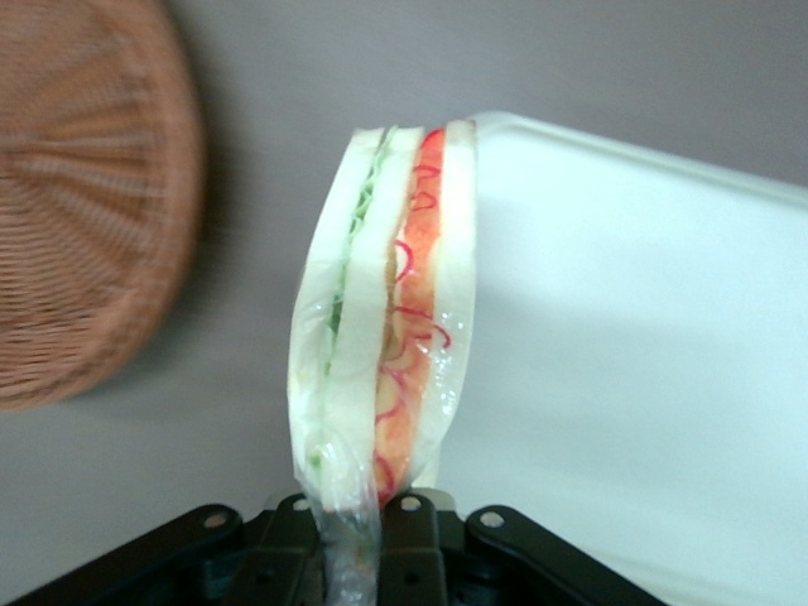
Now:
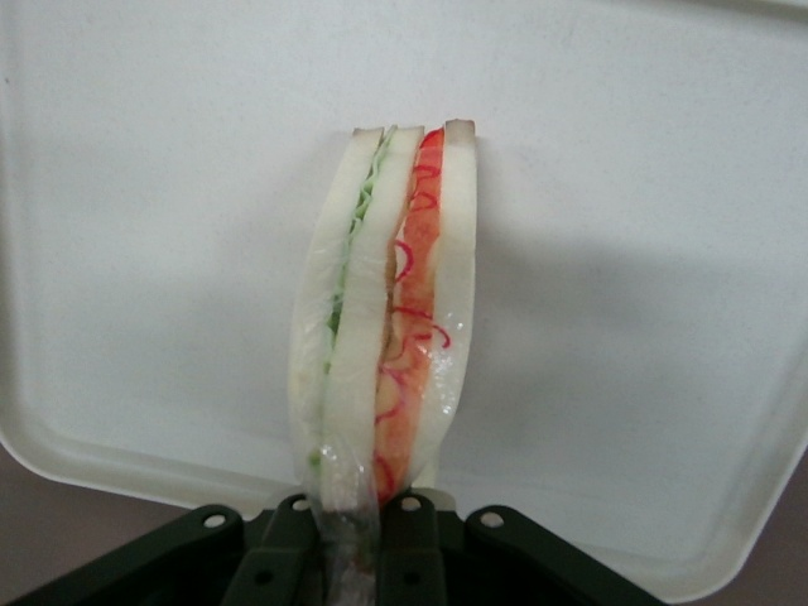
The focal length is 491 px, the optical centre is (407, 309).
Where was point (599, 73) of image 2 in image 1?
out of view
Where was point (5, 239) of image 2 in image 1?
hidden
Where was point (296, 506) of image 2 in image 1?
on the gripper
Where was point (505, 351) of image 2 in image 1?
[765, 451]
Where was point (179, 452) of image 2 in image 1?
hidden
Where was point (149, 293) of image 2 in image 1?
[500, 392]
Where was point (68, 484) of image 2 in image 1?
hidden
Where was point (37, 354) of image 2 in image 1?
hidden
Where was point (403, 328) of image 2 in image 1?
moved
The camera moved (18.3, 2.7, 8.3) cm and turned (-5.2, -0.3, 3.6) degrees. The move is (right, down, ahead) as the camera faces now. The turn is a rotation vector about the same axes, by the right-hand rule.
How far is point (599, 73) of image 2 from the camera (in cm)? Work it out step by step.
In image 1: out of view, so can't triangulate
Estimated depth ≈ 18.5 cm
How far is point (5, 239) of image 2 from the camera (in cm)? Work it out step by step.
In image 1: hidden, so can't triangulate
Estimated depth ≈ 22.3 cm
